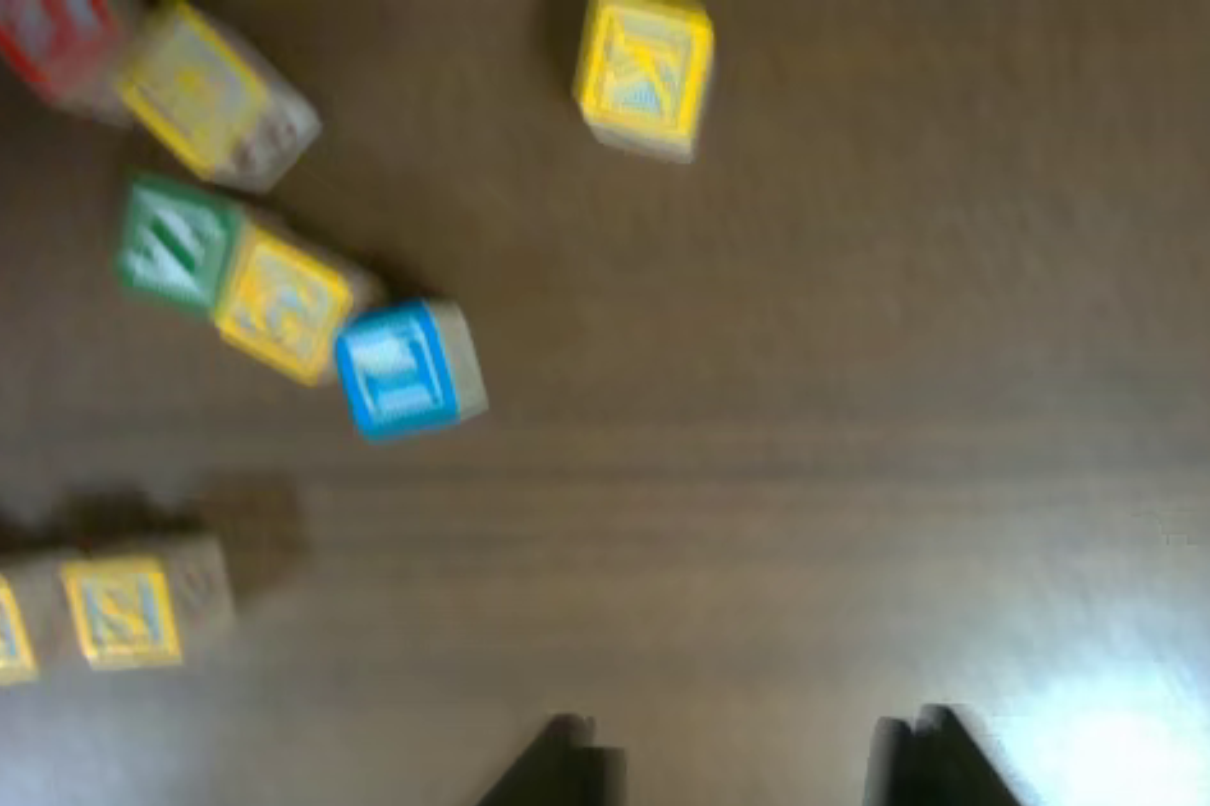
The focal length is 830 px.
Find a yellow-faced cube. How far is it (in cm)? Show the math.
Position in the image: (645, 39)
Edge pixels: (581, 64), (707, 85)
Span in the image = sqrt((707 - 581)**2 + (85 - 64)**2) = 128 px
Real span ~ 3.3 cm
Distance from the camera = focal length * real span / span in the image = 830 * 3.3 / 128 = 21.4 cm
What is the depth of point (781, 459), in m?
0.266
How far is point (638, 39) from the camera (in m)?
0.213
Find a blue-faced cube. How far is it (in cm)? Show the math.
Position in the image: (408, 362)
Edge pixels: (344, 385), (473, 353)
Span in the image = sqrt((473 - 344)**2 + (385 - 353)**2) = 133 px
Real span ~ 3.7 cm
Distance from the camera = focal length * real span / span in the image = 830 * 3.7 / 133 = 23.1 cm
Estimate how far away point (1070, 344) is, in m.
0.258
